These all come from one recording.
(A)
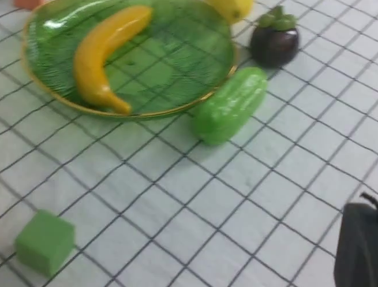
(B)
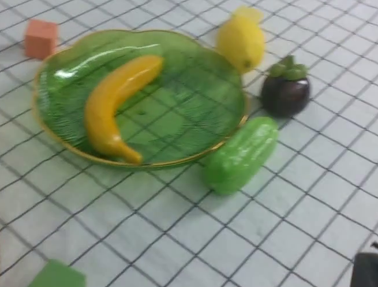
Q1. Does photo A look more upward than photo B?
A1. No.

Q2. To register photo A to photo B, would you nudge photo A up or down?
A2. Down.

